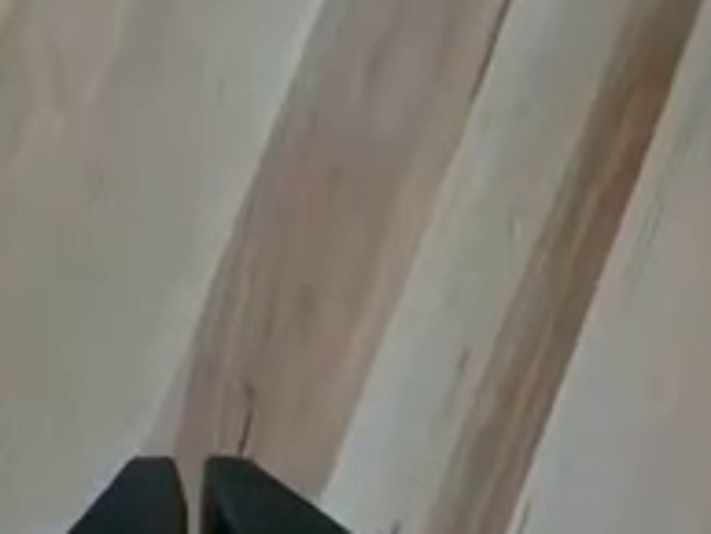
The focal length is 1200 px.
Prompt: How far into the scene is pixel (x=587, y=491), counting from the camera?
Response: The distance between the camera and pixel (x=587, y=491) comes out to 0.307m.

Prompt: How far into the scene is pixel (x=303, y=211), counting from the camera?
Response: The distance between the camera and pixel (x=303, y=211) comes out to 0.301m.

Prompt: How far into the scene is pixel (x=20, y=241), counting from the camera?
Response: The distance between the camera and pixel (x=20, y=241) comes out to 0.287m.

